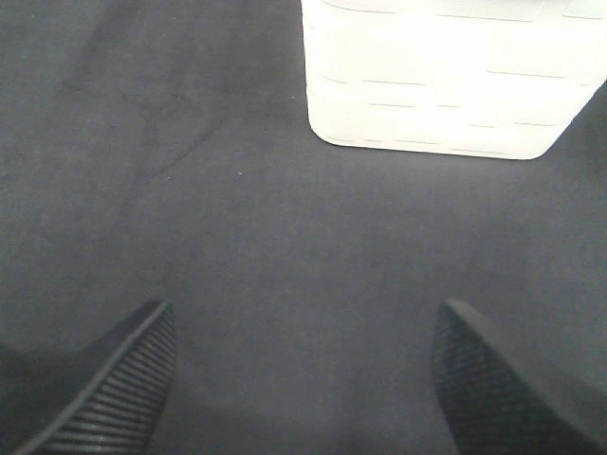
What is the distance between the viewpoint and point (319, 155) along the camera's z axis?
0.419m

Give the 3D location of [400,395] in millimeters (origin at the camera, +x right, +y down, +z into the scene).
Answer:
(63, 120, 311)

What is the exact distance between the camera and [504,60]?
1.050ft

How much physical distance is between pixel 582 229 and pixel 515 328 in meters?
0.109

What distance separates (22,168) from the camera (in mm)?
406

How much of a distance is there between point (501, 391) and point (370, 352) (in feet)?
0.799

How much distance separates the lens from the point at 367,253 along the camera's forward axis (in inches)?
14.43

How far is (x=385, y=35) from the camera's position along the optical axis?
0.311 meters

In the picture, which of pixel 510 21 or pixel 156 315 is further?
pixel 510 21

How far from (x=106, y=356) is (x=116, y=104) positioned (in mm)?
403

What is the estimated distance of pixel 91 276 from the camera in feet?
1.159

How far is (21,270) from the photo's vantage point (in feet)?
1.164

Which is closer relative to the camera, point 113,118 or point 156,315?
point 156,315

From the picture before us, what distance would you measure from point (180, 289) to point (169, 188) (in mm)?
94

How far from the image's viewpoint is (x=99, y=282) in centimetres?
35.1

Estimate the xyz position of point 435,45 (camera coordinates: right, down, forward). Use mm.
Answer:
(87, -109, 314)

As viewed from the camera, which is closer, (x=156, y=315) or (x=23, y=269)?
(x=156, y=315)

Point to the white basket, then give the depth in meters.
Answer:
[436, 76], 0.338 meters
